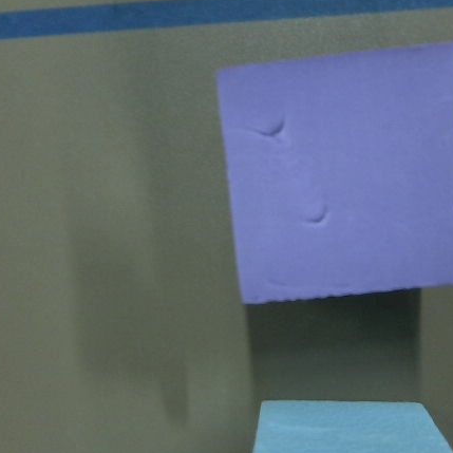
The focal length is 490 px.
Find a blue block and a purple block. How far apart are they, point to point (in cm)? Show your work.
Blue block: at (315, 446), depth ≈ 15.0 cm
Purple block: at (350, 169), depth ≈ 13.9 cm
Difference in the image plane ≈ 8.4 cm
Depth difference = 15.0 - 13.9 = 1.1 cm
Total distance = sqrt(difference in the image plane^2 + depth difference^2) = sqrt(8.4^2 + 1.1^2) = 8.5 cm
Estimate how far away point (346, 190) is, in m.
0.14
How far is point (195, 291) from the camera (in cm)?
20.1
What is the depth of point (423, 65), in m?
0.14
